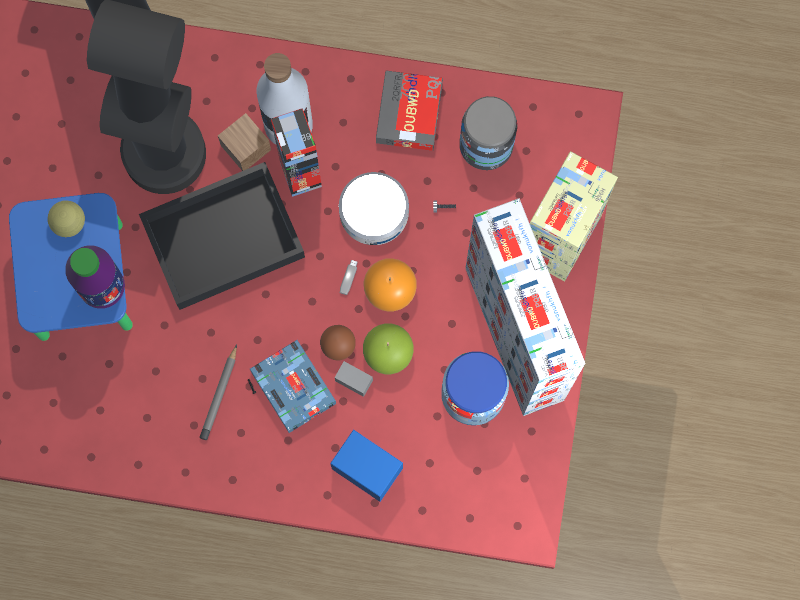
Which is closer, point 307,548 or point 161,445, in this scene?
point 161,445

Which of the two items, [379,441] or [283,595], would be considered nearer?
[379,441]

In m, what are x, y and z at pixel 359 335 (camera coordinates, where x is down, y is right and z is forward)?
(0.043, -0.049, 2.378)

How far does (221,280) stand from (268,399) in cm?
15.4

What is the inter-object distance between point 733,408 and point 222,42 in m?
1.19

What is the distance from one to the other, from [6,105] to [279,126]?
404mm

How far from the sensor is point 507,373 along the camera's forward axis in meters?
2.36

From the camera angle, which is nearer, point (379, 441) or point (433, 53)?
point (379, 441)

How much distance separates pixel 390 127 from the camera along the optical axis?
2.40 metres

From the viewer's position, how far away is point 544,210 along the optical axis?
2217mm

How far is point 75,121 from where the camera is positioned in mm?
2430

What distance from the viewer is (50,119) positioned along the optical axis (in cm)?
243.1

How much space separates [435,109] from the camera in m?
2.41

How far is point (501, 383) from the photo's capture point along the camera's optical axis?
2.27 m

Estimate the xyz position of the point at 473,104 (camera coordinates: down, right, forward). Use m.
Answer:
(-0.231, 0.087, 2.325)

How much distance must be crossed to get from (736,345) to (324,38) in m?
0.86

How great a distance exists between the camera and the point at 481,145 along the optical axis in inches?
91.35
